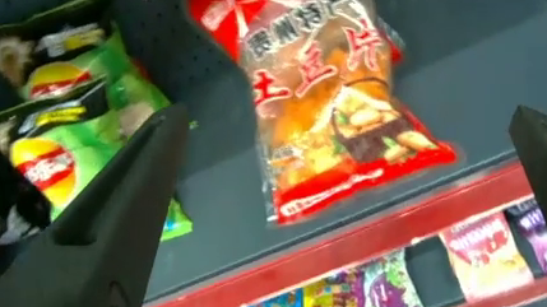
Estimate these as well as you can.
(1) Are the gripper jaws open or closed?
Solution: Open
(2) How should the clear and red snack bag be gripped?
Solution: Grip it gently so that the contents aren't crushed and the bag doesn't tear.
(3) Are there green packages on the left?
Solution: Yes, there are green packages on the left side.
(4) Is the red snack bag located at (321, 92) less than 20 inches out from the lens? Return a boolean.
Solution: True
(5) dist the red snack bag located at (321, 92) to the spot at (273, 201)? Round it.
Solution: Roughly 5 inches.
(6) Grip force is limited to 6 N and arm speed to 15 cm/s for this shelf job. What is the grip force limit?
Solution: 6 N
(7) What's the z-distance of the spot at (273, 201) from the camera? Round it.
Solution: Roughly 17 inches.
